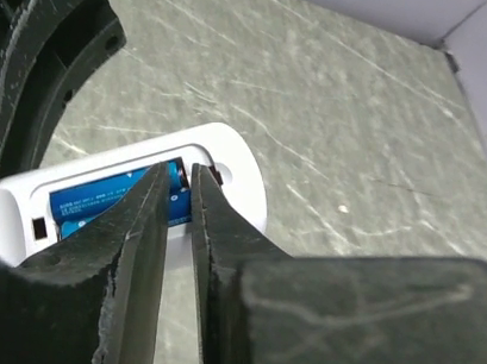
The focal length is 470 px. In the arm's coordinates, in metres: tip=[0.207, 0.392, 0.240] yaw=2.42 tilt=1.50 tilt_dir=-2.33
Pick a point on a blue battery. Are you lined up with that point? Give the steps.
Blue battery: at (96, 194)
Going straight down, the gripper lands at: (168, 189)
Gap right in the image: about -0.022 m
Gap up in the image: about -0.002 m
Image right, in the arm's axes = (cos(yaw), sin(yaw)) = (cos(2.42), sin(2.42)) = (-0.751, 0.661)
Image up, in the arm's axes = (-sin(yaw), cos(yaw)) = (-0.661, -0.751)
Move = gap right * image right + gap up * image up = -0.022 * (-0.751, 0.661) + (-0.002) * (-0.661, -0.751) = (0.018, -0.013) m
New position = tip + move = (0.207, 0.392) + (0.018, -0.013) = (0.225, 0.379) m
Distance to move = sqrt(0.018^2 + (-0.013)^2) = 0.022 m
Lined up (within 0.02 m)? 0.022 >= 0.02, so no
